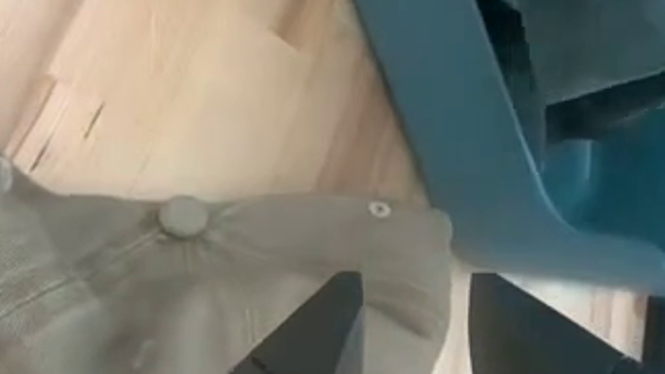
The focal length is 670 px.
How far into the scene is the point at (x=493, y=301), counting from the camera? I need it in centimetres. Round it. 9 cm
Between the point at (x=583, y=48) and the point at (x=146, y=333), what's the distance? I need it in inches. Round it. 8 in
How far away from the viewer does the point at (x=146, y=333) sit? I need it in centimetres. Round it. 18 cm
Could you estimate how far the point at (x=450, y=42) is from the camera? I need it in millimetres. 256 mm
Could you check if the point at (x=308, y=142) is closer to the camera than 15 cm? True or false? false
